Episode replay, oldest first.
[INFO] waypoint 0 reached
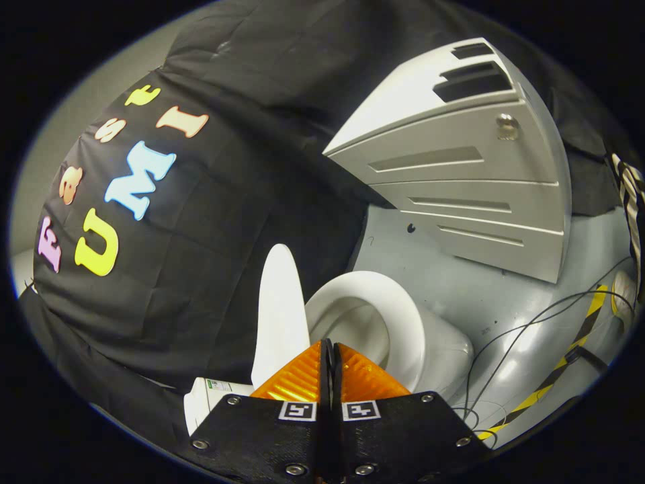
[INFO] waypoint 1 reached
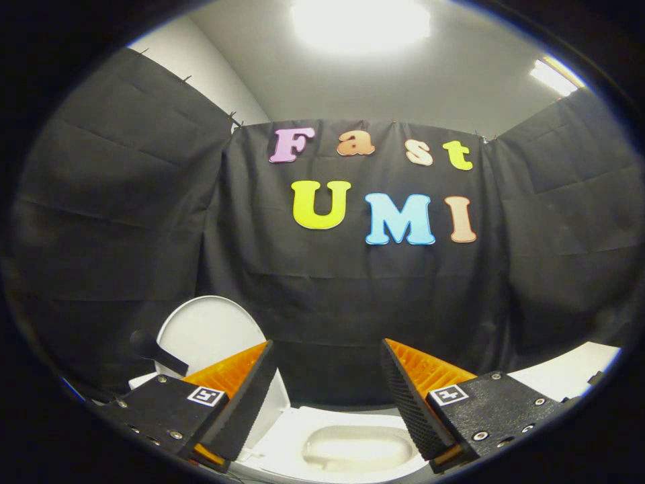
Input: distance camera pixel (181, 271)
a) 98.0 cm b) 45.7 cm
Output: a
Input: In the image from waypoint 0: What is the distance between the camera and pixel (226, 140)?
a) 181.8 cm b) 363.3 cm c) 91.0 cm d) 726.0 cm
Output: c
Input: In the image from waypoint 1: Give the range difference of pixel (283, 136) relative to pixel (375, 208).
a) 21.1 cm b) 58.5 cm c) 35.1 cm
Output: a
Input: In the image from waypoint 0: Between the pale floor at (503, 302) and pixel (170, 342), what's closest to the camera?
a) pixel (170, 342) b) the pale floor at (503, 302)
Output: b
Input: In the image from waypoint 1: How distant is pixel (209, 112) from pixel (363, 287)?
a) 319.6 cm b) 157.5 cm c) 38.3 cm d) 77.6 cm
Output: b
